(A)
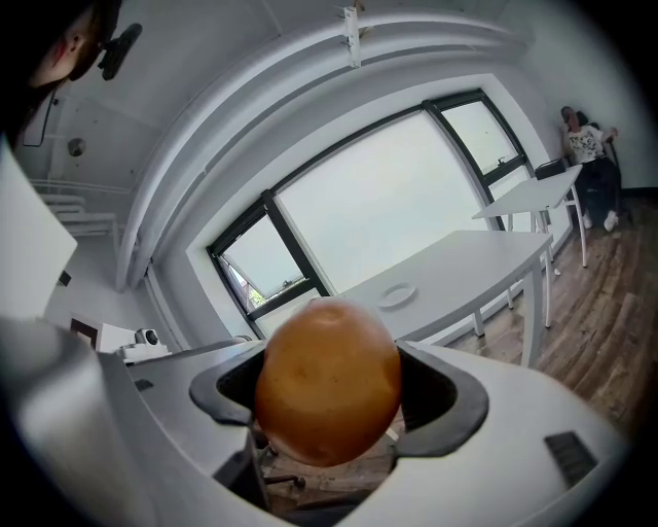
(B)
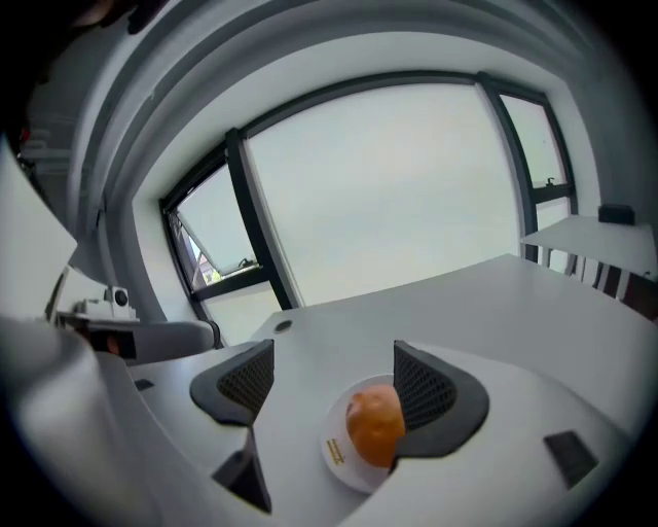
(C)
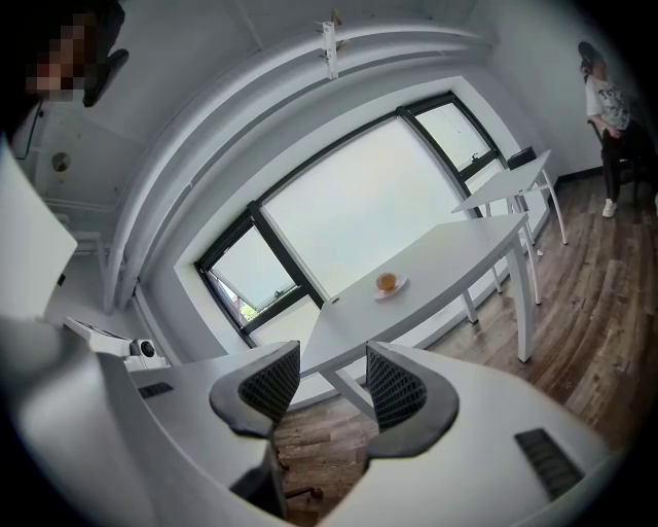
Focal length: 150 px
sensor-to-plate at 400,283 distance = 0.54 meters
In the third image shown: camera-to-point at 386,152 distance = 1.19 meters
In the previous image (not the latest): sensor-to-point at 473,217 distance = 0.69 meters
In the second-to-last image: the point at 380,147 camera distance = 0.69 meters
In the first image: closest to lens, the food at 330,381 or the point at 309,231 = the food at 330,381
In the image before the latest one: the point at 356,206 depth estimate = 0.79 meters
